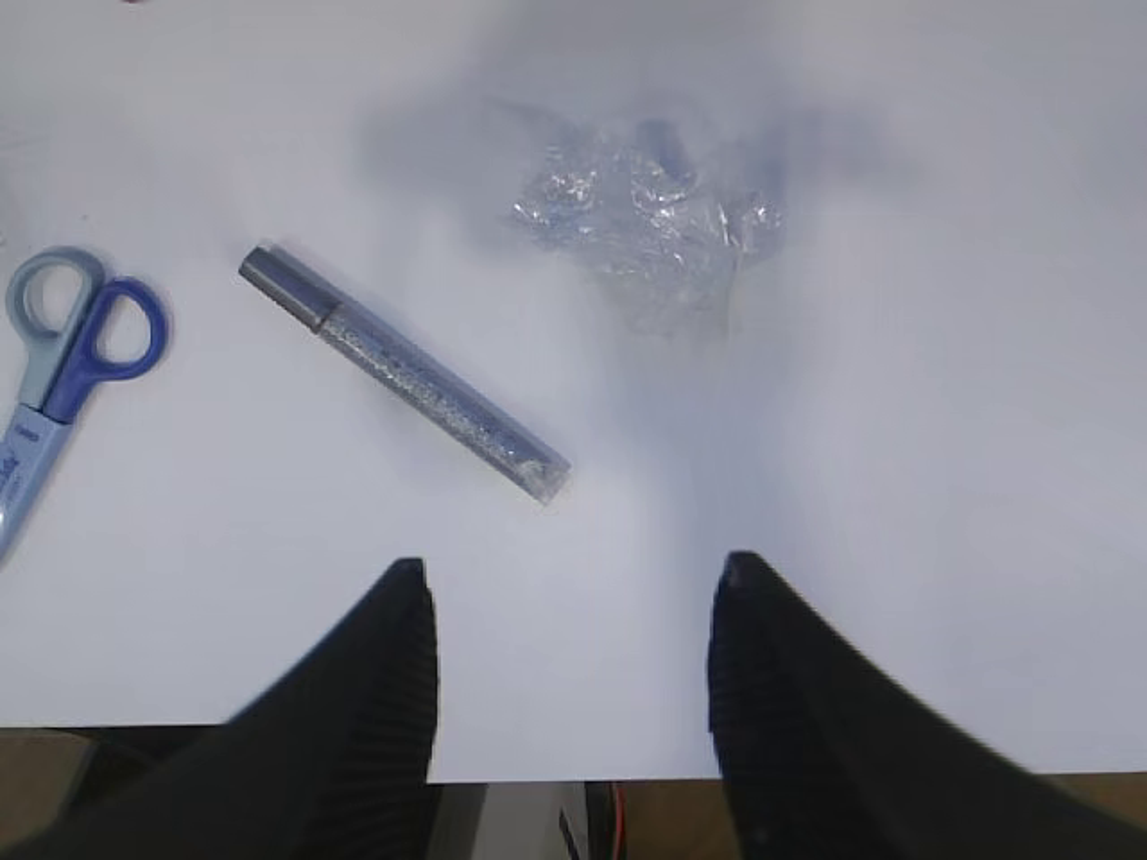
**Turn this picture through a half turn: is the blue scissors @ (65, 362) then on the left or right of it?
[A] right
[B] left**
A

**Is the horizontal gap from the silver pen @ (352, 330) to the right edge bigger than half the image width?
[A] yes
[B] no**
A

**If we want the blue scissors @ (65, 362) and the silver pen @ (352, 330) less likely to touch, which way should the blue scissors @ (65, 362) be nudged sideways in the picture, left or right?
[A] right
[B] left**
B

